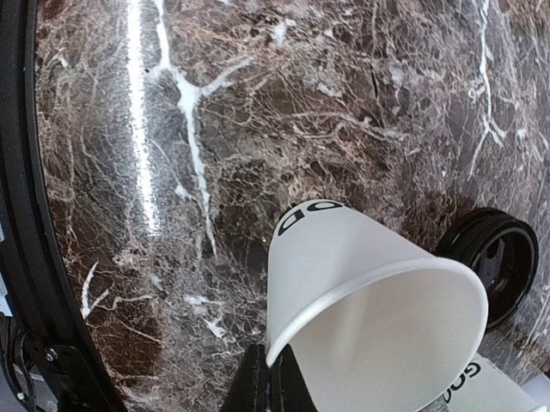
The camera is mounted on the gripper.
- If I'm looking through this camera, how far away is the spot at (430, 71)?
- The distance between the camera and the spot at (430, 71) comes out to 6.6 in.
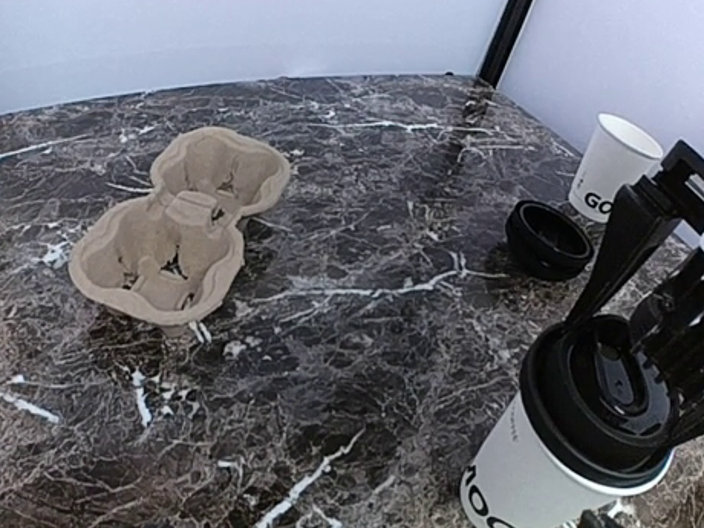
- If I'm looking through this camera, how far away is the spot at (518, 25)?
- The distance between the camera and the spot at (518, 25) comes out to 33.1 in.
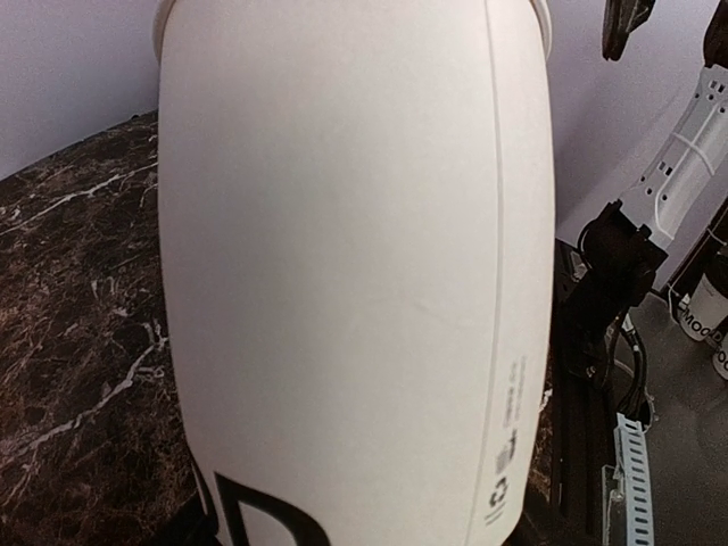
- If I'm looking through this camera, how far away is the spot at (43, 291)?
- The distance between the camera and the spot at (43, 291) comes out to 10.6 in.
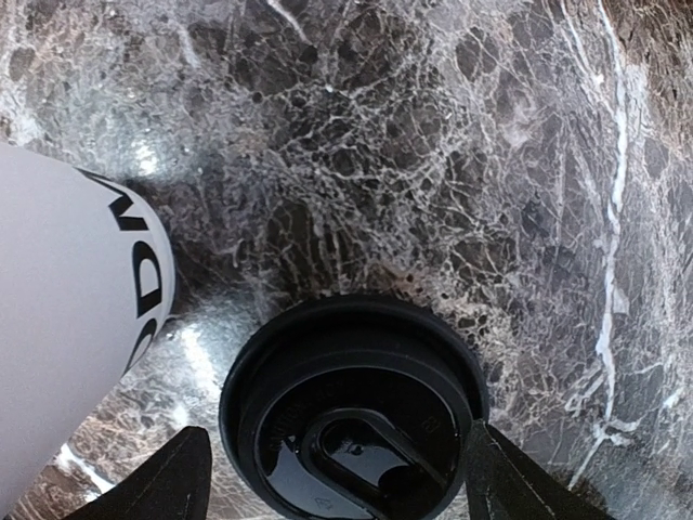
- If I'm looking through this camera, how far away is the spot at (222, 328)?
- The distance between the camera and the spot at (222, 328) comes out to 4.4 in.
